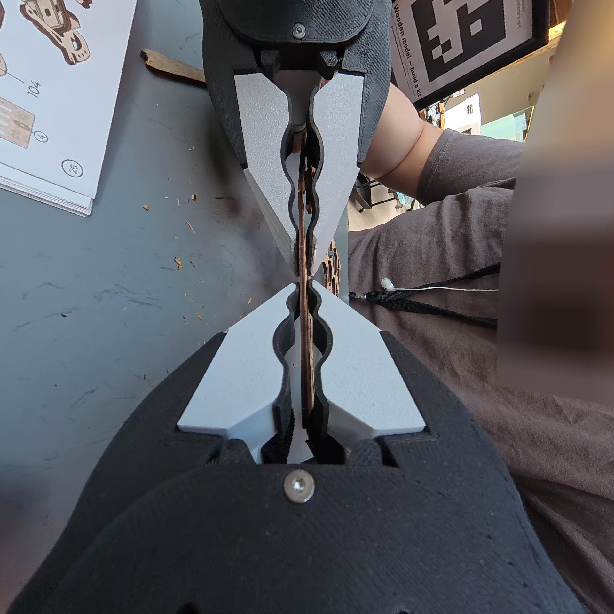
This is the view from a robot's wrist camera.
Give me the range from the camera to the surface at 331,101.
a) 8.4 inches
b) 5.1 inches
=> b
Give me the range from the camera to the grey table at pixel 83,315.
a) 2.1 inches
b) 4.1 inches
=> b
Give me the range from the camera to the grey shirt at pixel 432,349.
a) 26.0 inches
b) 12.0 inches
=> b
Give me the range from the camera to the surface at 120,432.
a) 2.5 inches
b) 5.3 inches
c) 1.2 inches
d) 0.6 inches
=> a
Give me the range from the camera to the surface at 95,307.
a) 4.3 inches
b) 1.9 inches
c) 2.9 inches
d) 6.3 inches
=> a
